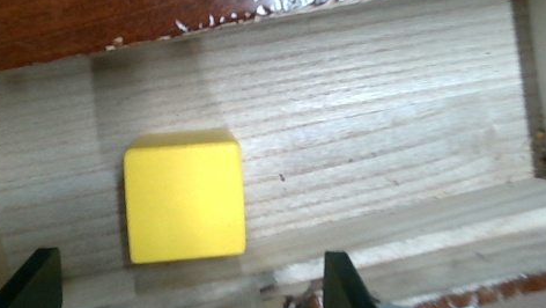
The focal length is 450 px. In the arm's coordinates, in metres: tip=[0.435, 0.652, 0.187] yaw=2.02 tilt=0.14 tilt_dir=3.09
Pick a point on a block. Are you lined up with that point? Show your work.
Block: pixel (183, 199)
Going straight down, the gripper lands at: (196, 238)
Gap right in the image ≈ -0.005 m
Gap up in the image ≈ 0.017 m
Image right, in the arm's axes = (cos(yaw), sin(yaw)) = (cos(2.02), sin(2.02)) = (-0.434, 0.901)
Image up, in the arm's axes = (-sin(yaw), cos(yaw)) = (-0.901, -0.434)
Move = gap right × image right + gap up × image up = -0.005 × (-0.434, 0.901) + 0.017 × (-0.901, -0.434) = (-0.013, -0.012) m
Goal = tip + move = (0.435, 0.652) + (-0.013, -0.012) = (0.422, 0.640) m
Length of the move = √((-0.013)² + (-0.012)²) = 0.018 m
Lined up (within 0.02 m)? 0.018 < 0.02, so yes
